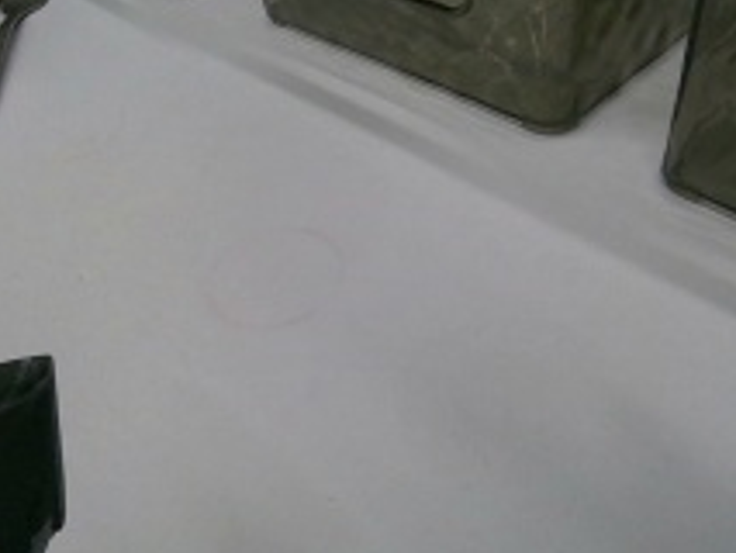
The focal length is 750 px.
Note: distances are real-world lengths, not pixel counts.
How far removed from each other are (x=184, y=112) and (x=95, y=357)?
114 mm

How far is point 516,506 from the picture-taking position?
0.157 m

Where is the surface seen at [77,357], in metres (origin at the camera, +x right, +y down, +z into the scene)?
(-0.080, 0.022, 0.203)

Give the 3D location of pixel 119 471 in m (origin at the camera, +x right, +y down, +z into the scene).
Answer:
(-0.060, 0.047, 0.175)

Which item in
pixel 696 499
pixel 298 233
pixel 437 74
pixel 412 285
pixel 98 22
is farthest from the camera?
pixel 98 22

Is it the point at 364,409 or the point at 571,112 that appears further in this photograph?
the point at 571,112

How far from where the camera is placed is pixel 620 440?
0.541 ft

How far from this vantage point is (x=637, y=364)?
0.585 feet

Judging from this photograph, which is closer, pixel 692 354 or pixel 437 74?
pixel 692 354

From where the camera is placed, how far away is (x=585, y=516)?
154mm

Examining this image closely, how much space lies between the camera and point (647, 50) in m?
0.254

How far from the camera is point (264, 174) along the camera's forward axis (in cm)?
24.8

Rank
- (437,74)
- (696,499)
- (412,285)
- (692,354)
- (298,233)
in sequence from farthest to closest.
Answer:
(437,74) → (298,233) → (412,285) → (692,354) → (696,499)

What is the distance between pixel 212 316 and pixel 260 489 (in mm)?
57

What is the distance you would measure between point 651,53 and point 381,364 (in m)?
0.148

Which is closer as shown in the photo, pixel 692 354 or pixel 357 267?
pixel 692 354

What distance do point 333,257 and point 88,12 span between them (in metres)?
0.215

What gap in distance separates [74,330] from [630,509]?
0.499 ft

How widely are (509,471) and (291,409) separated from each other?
5.4 cm

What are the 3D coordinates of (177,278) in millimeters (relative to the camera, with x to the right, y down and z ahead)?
(-56, 1, 219)

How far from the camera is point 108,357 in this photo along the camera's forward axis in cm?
20.1

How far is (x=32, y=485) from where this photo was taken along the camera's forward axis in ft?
0.255

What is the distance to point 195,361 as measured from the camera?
19.7 centimetres
